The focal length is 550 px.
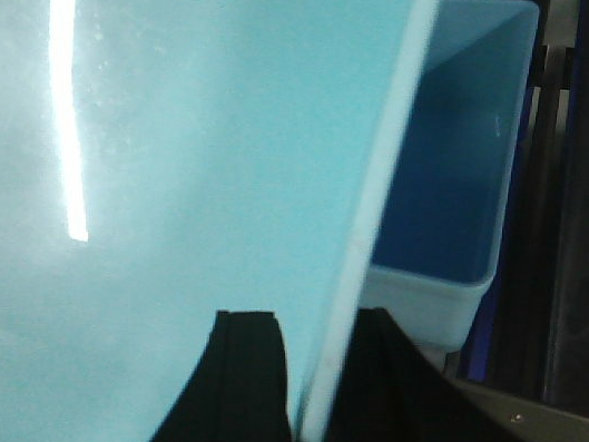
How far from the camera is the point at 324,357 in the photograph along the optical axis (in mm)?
92

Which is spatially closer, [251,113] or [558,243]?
[251,113]

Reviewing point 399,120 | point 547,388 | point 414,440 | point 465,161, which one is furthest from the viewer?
point 465,161

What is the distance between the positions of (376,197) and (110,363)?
126 millimetres

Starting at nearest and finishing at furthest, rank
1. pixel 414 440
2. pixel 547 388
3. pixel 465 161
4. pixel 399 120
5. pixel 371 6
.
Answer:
pixel 414 440 → pixel 399 120 → pixel 371 6 → pixel 547 388 → pixel 465 161

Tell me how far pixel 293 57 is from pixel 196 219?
0.063 m

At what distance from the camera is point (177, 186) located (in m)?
0.188

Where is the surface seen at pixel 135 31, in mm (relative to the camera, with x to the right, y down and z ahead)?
(-56, -67, 193)

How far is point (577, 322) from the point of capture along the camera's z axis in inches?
13.32

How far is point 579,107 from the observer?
420 millimetres

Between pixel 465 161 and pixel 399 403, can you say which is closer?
pixel 399 403

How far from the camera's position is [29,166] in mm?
207

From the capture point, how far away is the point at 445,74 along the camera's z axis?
55.7 centimetres

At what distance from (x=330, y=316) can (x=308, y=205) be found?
80 mm

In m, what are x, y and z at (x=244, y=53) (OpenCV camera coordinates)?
(-0.017, -0.055, 0.181)

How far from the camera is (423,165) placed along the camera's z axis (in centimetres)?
53.8

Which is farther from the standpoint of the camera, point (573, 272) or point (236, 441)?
point (573, 272)

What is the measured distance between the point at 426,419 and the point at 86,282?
15.2 centimetres

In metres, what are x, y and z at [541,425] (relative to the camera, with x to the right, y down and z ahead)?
(0.141, 0.117, 0.321)

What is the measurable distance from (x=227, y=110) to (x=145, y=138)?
0.033m

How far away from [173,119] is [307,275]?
2.80 inches

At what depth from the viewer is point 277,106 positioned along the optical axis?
18.0 cm

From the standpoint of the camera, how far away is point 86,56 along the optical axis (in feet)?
0.659
